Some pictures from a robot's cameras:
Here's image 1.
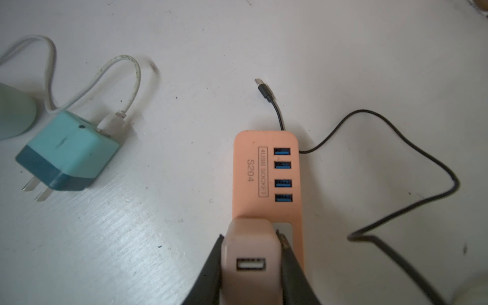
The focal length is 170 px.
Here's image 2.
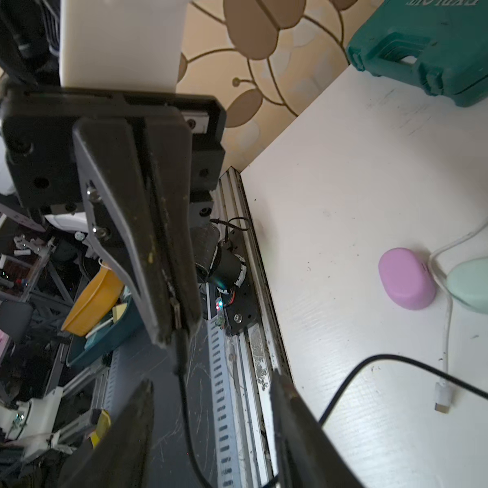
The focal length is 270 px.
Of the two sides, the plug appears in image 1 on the left.
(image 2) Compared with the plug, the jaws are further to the left in the image.
